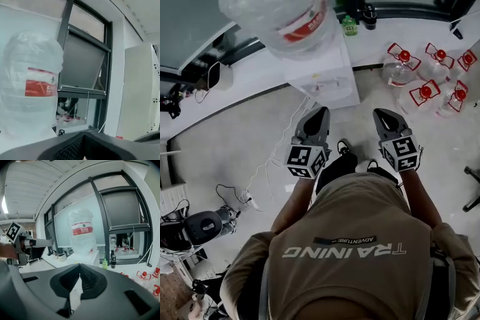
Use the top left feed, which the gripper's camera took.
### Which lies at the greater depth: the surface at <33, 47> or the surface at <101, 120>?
the surface at <101, 120>

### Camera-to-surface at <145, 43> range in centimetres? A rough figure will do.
98 centimetres

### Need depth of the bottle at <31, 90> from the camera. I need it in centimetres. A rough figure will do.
26 centimetres

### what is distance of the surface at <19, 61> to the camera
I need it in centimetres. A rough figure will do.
25 centimetres

